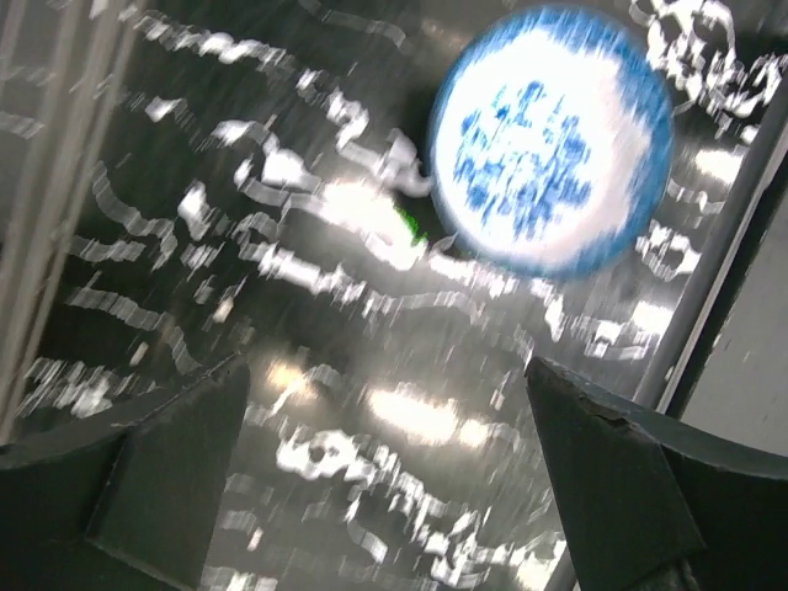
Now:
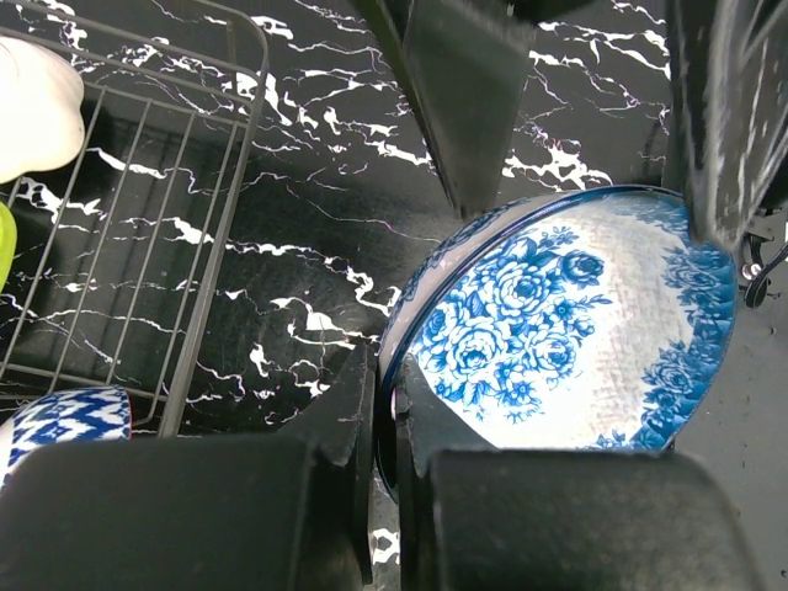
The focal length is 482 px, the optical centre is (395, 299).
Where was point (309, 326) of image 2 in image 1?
[267, 177]
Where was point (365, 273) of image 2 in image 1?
[358, 103]
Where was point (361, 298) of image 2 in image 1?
[344, 147]
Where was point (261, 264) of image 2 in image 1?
[206, 66]
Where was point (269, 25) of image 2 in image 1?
out of view
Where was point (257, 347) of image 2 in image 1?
[194, 191]
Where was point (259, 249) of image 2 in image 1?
[204, 42]
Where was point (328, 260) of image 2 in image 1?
[306, 77]
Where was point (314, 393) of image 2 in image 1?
[267, 263]
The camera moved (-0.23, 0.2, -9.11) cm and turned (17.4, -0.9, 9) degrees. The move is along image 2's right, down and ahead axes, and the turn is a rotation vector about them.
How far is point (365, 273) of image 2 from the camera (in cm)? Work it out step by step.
Match in image 1: (358, 103)
Lens distortion: small
Corrected for the turn = (358, 103) rotated by (-17.4, 0.9, -9) degrees = (351, 266)
Shift in x = 351 - 365 = -14 px
Pixels from centre = 351 - 395 = -44 px
Depth = (focal length × move right - pixels from centre × move ahead) / shift = (482 × (-0.23) - (-44) × (-9.11)) / (-14) = (-110.86 - 400.84) / (-14) = -511.7 / (-14) = 36.5 cm
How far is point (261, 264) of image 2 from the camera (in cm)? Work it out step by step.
Match in image 1: (206, 66)
Lens distortion: small
Corrected for the turn = (206, 66) rotated by (-17.4, 0.9, -9) degrees = (210, 256)
Shift in x = 210 - 261 = -51 px
Pixels from centre = 210 - 395 = -185 px
Depth = (focal length × move right - pixels from centre × move ahead) / shift = (482 × (-0.23) - (-185) × (-9.11)) / (-51) = (-110.86 - 1685.35) / (-51) = -1796.21 / (-51) = 35.2 cm
